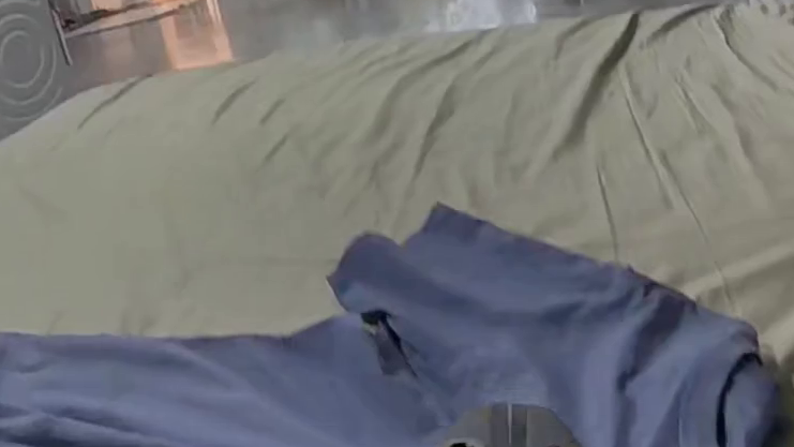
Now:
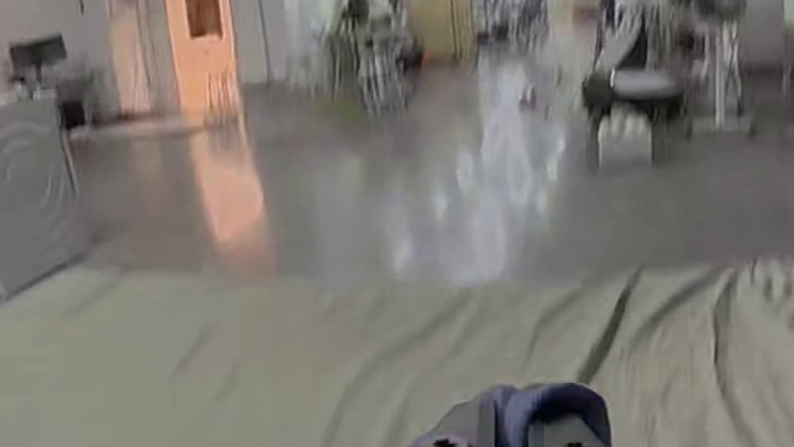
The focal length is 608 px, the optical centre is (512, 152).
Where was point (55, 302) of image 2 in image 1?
[75, 109]
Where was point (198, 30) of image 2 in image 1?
out of view
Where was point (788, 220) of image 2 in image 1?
hidden
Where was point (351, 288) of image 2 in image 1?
[375, 42]
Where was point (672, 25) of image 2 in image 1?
out of view
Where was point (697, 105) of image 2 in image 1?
out of view
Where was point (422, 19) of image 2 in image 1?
out of view
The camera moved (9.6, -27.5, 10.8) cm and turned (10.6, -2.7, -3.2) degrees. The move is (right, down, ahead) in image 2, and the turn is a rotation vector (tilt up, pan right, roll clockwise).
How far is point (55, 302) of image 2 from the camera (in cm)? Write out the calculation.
In image 1: (75, 109)
Lens distortion: too large to triangulate
Depth ≈ 111.1 cm
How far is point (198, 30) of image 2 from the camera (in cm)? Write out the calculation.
In image 1: out of view, so can't triangulate
Depth ≈ 677.8 cm
